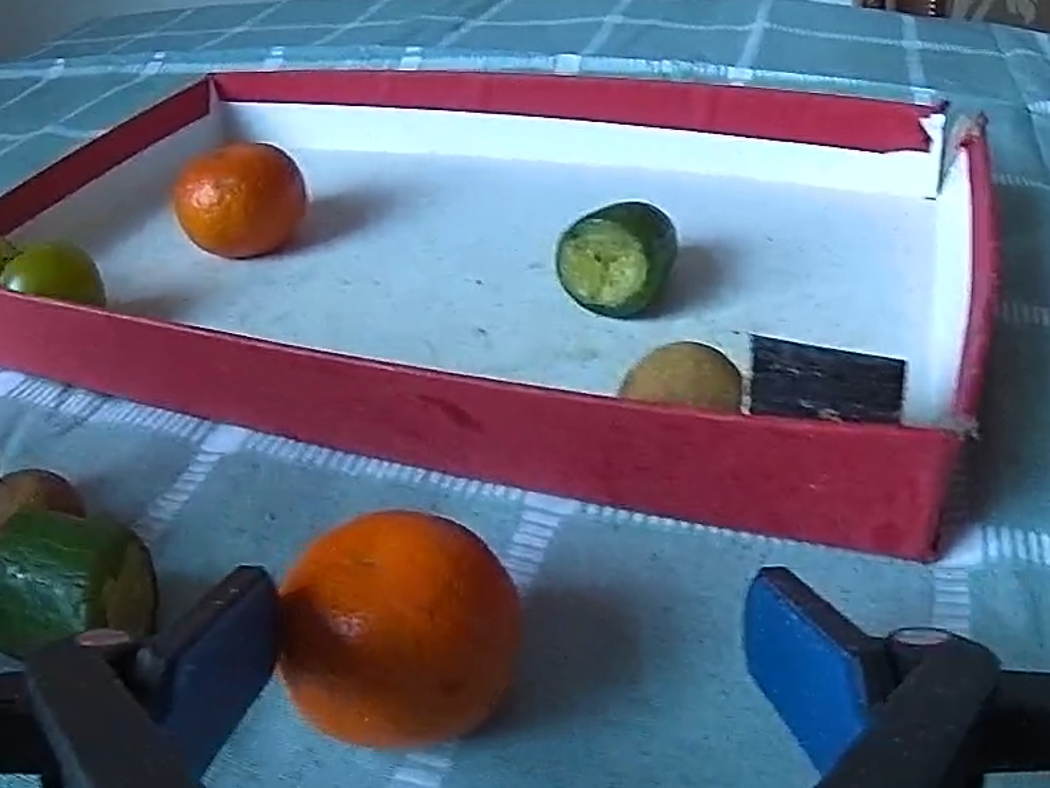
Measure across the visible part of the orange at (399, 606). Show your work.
Real size ≈ 4.1 cm
Endpoints: (397, 747), (402, 511)
Apparent size = √((402 − 397)² + (747 − 511)²) = 236 px
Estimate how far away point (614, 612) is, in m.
0.196
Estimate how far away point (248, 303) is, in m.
0.310
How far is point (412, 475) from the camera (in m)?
0.237
